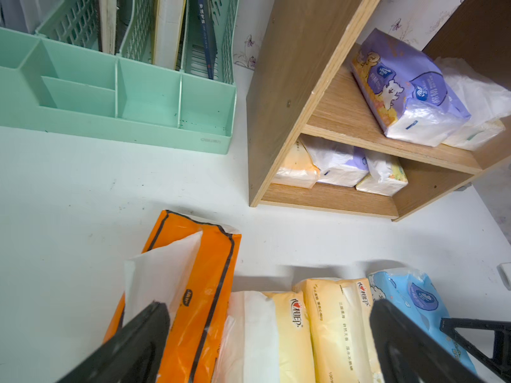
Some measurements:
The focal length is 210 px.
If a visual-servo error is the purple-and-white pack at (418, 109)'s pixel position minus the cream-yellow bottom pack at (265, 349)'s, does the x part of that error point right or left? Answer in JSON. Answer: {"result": "right"}
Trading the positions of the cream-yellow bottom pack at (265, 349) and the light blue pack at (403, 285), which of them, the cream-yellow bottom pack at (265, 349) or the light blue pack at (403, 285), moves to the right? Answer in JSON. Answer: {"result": "the cream-yellow bottom pack"}
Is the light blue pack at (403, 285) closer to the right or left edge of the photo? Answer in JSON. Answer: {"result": "right"}
